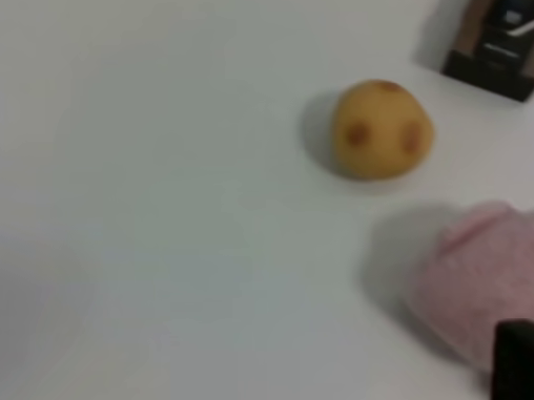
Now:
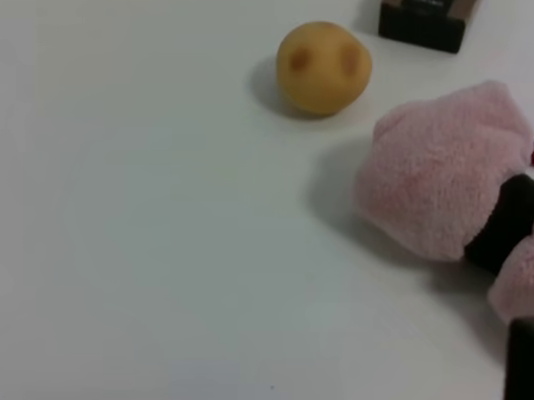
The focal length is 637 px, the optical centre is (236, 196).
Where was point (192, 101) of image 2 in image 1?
[242, 148]
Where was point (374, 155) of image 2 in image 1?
[437, 279]
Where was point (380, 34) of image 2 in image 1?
[442, 72]
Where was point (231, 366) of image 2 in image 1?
out of view
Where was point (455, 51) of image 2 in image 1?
[525, 100]
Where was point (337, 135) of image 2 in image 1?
[393, 203]
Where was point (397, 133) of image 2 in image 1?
[463, 262]
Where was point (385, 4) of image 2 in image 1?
[454, 51]
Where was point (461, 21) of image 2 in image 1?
out of view
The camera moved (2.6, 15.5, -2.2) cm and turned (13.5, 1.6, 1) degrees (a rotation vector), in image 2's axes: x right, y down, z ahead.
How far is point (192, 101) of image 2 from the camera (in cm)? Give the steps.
Match in image 1: (242, 148)
Lens distortion: small
With the camera's turn undone = (242, 148) rotated by (-13.5, -1.6, -1) degrees = (225, 299)
Disparity in y = 299 - 101 = 198 px
Pixels from centre = 299 - 196 = 103 px
Depth = (focal length * move down - pixels from centre * move ahead) / disparity = (637 * 15.5 - 103 * (-2.2)) / 198 = (9873.5 - (-226.6)) / 198 = 10100.1 / 198 = 51.0 cm
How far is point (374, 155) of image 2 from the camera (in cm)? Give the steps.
Match in image 1: (437, 279)
Lens distortion: small
With the camera's turn undone = (437, 279) rotated by (-13.5, -1.6, -1) degrees = (432, 434)
Disparity in y = 434 - 155 = 279 px
Pixels from centre = 434 - 196 = 238 px
Depth = (focal length * move down - pixels from centre * move ahead) / disparity = (637 * 15.5 - 238 * (-2.2)) / 279 = (9873.5 - (-523.6)) / 279 = 10397.1 / 279 = 37.3 cm
